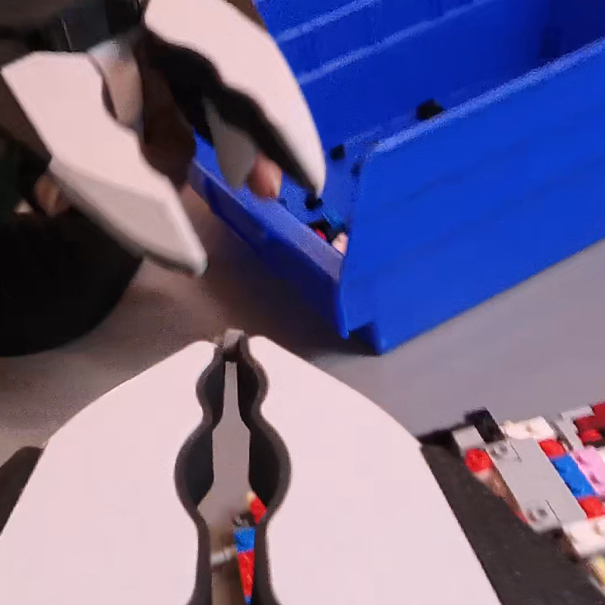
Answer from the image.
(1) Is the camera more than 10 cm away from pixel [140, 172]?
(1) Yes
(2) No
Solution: 1
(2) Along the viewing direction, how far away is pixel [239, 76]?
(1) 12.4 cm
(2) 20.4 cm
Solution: 2
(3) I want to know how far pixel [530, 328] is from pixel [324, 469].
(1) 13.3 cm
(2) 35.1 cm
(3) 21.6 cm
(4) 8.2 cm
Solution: 3
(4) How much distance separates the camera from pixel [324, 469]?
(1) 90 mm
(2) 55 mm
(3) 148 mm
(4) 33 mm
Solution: 1
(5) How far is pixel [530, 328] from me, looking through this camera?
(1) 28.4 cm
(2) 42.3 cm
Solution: 1
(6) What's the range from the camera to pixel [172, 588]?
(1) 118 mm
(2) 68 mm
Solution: 2
